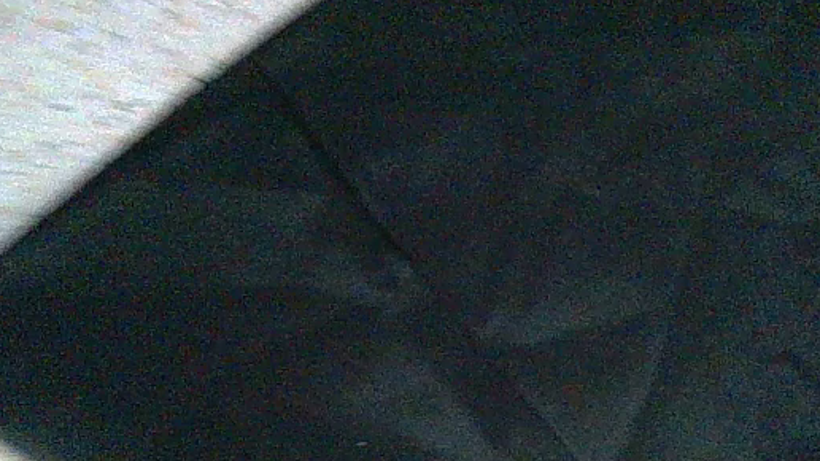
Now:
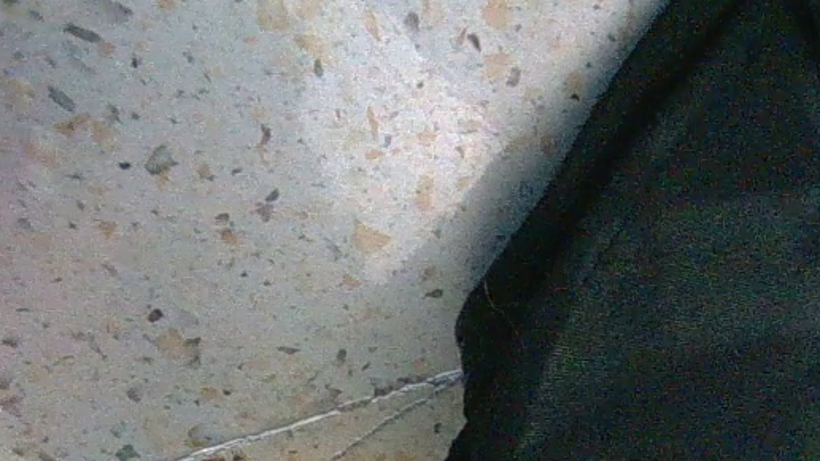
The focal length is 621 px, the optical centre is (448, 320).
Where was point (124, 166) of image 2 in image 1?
out of view
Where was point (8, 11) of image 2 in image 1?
out of view
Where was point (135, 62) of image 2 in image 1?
out of view
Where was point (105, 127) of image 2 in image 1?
out of view
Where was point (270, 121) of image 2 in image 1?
out of view
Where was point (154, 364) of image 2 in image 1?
out of view
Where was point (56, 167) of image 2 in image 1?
out of view
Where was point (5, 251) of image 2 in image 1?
out of view
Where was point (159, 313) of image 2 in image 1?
out of view
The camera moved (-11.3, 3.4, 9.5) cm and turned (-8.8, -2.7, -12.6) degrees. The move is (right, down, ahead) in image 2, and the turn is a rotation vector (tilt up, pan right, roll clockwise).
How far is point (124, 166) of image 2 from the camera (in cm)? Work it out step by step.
In image 1: out of view, so can't triangulate
Depth by eye ~ 7.2 cm
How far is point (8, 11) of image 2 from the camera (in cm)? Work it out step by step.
In image 1: out of view, so can't triangulate
Depth by eye ~ 6.4 cm
